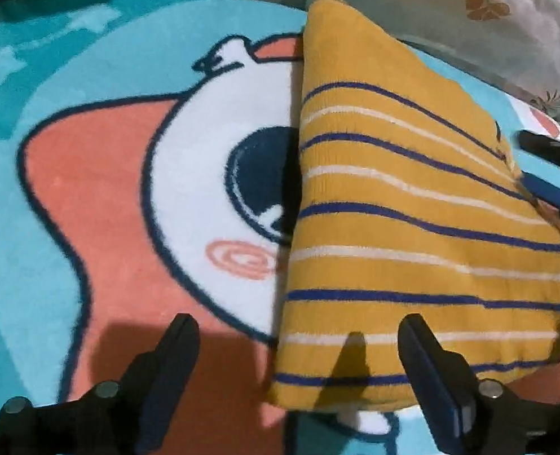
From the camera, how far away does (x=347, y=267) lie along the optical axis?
0.533 ft

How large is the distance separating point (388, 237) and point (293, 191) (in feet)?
0.266

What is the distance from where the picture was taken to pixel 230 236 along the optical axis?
210mm

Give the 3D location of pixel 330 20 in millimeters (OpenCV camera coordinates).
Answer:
(37, -160, 232)

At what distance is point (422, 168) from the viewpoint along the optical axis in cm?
18.7

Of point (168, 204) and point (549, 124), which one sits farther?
point (549, 124)

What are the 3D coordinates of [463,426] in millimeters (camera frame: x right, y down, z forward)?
(43, 48, 64)

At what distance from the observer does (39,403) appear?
146 millimetres

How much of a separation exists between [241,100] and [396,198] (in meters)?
0.139

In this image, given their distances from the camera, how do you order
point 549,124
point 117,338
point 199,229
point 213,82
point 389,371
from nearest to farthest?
point 389,371 < point 117,338 < point 199,229 < point 213,82 < point 549,124

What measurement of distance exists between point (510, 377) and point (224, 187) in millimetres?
229

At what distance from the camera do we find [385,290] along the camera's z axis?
164 mm

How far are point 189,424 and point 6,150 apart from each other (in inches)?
8.91

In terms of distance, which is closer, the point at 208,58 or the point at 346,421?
the point at 346,421

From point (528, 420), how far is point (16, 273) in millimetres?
252

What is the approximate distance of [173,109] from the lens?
0.234 metres

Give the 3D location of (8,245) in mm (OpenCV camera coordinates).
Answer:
(-177, 12, 174)

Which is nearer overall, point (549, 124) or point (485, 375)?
point (485, 375)

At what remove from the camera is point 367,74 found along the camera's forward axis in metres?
0.201

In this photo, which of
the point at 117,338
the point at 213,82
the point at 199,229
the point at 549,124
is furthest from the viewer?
the point at 549,124

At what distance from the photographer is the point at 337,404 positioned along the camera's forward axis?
0.152 meters

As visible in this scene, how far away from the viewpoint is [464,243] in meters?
0.184

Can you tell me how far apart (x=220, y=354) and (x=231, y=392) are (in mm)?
22
